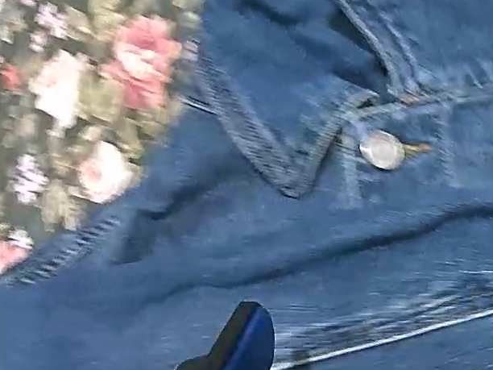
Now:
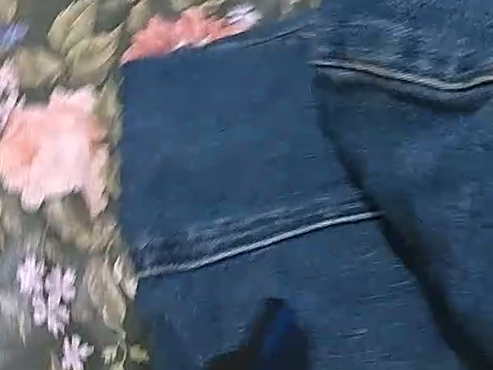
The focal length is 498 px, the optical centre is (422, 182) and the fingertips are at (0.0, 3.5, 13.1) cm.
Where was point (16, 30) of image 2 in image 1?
out of view
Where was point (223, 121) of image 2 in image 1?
[11, 347]
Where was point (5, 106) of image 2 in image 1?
out of view
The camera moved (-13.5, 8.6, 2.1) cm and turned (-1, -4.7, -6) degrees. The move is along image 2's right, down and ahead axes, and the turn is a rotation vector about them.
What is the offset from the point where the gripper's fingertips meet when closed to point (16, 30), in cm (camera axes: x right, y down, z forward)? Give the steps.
Same point in image 1: out of view, so can't triangulate
Estimated depth ≈ 17.0 cm
Right of the camera ≈ -19.4 cm
Down from the camera ≈ -7.3 cm
From the fingertips = (right, down, depth) - fingertips = (-19.4, -7.3, 17.0) - (0.0, 3.5, 13.1) = (-19.4, -10.8, 3.9) cm
Is that point where the fingertips would close? no
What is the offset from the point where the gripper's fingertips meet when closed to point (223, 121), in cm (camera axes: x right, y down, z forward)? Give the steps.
Same point in image 1: (11, 347)
Lens distortion: too large to triangulate
Estimated depth ≈ 17.6 cm
Right of the camera ≈ -7.5 cm
Down from the camera ≈ -2.3 cm
From the fingertips = (right, down, depth) - fingertips = (-7.5, -2.3, 17.6) - (0.0, 3.5, 13.1) = (-7.5, -5.8, 4.5) cm
Is that point where the fingertips would close? no
